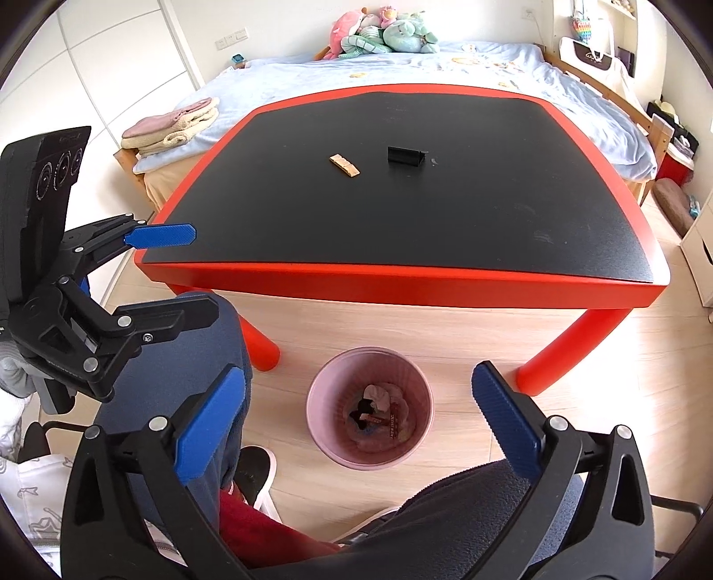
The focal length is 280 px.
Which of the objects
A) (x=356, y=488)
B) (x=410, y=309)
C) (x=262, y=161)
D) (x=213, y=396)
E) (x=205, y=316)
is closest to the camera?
(x=213, y=396)

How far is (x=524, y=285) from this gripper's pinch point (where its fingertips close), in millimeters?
154

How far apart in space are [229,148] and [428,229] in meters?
0.421

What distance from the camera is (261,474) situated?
1.609 feet

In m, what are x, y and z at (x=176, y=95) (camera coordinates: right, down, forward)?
(-1.228, -1.317, 1.207)

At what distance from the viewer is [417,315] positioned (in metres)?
0.701

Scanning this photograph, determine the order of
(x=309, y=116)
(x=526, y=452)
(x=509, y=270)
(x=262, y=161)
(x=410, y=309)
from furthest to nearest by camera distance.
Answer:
(x=410, y=309)
(x=309, y=116)
(x=262, y=161)
(x=509, y=270)
(x=526, y=452)

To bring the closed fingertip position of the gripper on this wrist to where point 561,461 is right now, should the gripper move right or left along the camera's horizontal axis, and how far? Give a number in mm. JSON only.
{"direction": "right", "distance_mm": 53}

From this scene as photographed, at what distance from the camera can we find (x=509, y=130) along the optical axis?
1.030ft

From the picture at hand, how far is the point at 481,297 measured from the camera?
0.213 meters

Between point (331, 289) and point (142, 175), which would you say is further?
point (142, 175)

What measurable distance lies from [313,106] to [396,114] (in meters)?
0.197

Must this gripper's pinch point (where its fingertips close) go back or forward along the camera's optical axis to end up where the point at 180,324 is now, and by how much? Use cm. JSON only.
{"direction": "back", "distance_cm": 2.3}

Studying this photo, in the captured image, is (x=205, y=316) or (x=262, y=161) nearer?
(x=205, y=316)

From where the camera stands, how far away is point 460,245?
21.7 centimetres

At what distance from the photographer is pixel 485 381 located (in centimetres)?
9.7

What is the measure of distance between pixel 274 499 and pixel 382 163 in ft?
2.375

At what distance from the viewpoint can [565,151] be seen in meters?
0.273

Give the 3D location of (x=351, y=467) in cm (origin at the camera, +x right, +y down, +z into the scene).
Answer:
(-0.7, 26.9, 35.3)

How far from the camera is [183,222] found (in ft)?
1.056

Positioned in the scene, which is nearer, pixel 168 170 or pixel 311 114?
pixel 311 114

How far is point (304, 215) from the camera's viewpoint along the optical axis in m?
0.271

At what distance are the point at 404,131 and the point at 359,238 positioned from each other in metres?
0.214

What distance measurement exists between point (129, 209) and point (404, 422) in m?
1.680

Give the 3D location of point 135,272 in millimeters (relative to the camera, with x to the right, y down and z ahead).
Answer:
(-1155, -88, 1088)

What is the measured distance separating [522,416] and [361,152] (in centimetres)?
33.7

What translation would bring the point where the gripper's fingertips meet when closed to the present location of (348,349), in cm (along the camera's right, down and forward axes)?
(-2.2, 11.5, 55.6)
